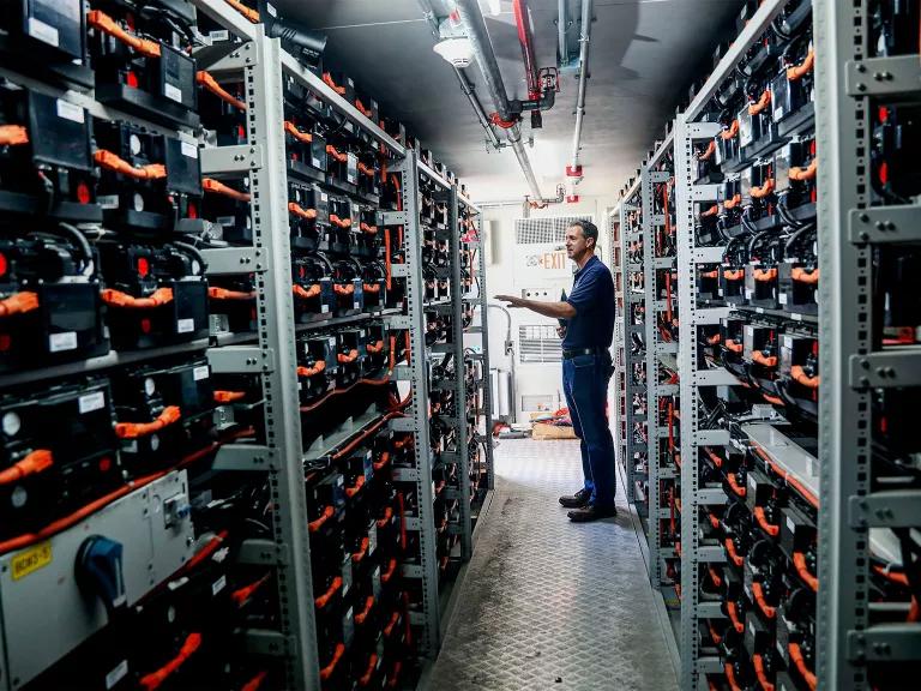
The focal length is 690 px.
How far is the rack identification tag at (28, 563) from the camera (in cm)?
116.4
